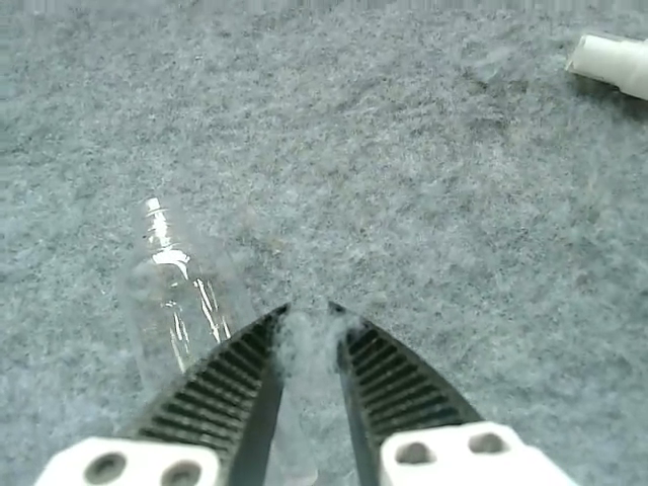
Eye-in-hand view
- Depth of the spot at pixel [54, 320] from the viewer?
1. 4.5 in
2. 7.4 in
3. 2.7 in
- 2
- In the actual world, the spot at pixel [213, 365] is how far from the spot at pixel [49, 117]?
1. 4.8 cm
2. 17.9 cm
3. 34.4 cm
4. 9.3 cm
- 2
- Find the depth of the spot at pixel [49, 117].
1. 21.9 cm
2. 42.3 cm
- 1
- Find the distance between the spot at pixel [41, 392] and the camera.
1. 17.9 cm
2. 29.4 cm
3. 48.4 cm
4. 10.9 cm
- 1
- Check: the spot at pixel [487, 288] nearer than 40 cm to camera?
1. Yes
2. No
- 1
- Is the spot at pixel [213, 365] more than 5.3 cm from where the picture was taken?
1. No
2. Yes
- 2
